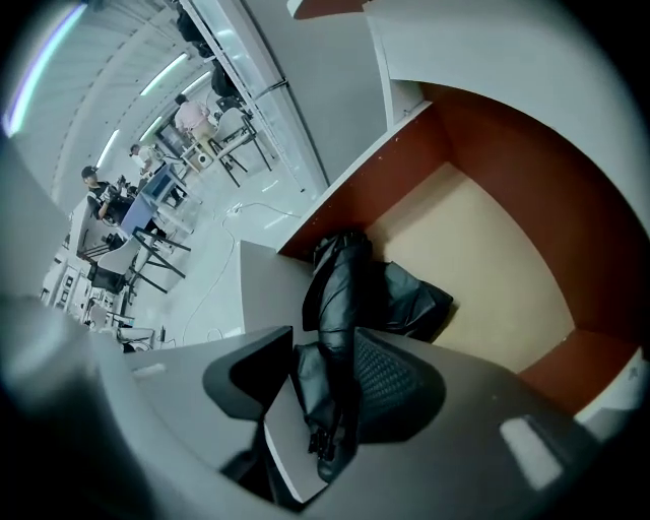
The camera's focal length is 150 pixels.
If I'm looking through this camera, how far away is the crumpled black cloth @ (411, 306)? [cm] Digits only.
14.2
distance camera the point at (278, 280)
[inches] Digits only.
7.8
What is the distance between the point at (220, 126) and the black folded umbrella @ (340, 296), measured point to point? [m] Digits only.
2.192
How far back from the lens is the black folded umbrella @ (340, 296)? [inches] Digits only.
6.0
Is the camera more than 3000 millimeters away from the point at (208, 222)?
no
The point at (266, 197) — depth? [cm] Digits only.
124.9
